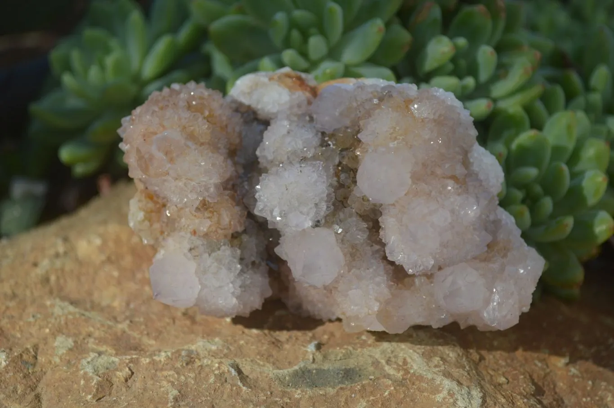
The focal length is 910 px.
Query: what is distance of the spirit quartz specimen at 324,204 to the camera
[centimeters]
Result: 20.9 centimeters
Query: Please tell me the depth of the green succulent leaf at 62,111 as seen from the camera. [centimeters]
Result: 27.8 centimeters
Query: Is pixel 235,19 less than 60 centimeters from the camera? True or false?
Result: True
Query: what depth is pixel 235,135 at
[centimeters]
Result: 21.9 centimeters
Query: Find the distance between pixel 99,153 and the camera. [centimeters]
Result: 28.4 centimeters
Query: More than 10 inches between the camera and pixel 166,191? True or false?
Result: False
